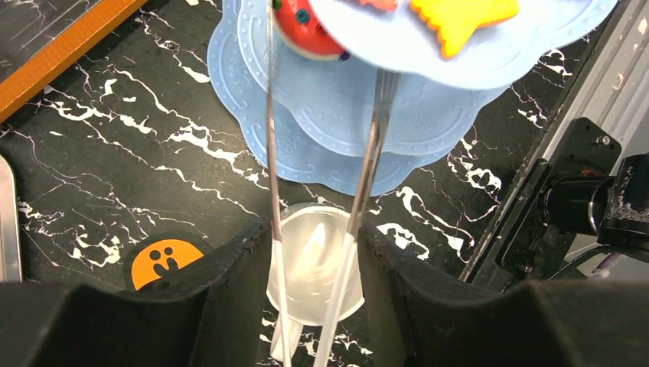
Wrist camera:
(1) Report the depth value at the spot at pixel (495,220). Give it in millimetres.
Solution: 364 mm
(2) Which lies at a shorter distance from the camera: the spot at pixel (443,278) or the spot at pixel (53,144)?
Solution: the spot at pixel (443,278)
(3) Depth of the spot at pixel (259,290) from the viewer in millimetres?
Solution: 118 mm
